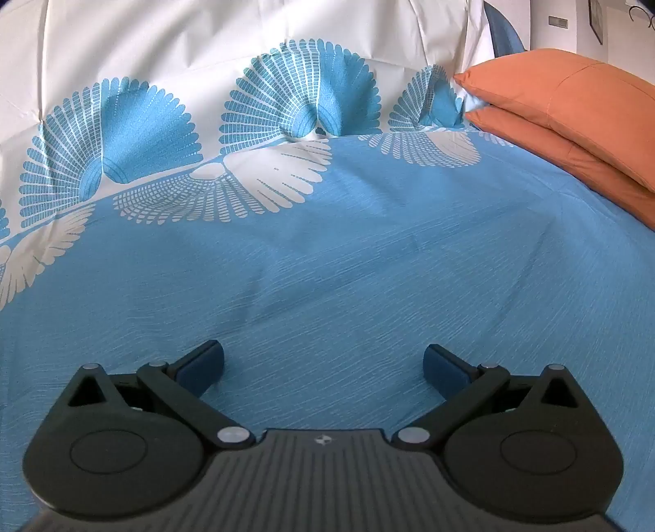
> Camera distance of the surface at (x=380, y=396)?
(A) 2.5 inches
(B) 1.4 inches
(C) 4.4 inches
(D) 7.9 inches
C
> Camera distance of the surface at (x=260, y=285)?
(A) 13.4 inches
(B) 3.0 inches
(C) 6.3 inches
C
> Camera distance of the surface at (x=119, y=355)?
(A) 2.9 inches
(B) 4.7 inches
B
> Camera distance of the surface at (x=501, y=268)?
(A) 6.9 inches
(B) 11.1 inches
A
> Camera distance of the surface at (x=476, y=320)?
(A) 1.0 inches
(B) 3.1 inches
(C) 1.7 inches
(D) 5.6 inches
D
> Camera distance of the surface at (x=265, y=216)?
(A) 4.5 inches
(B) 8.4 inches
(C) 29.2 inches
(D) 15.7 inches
B
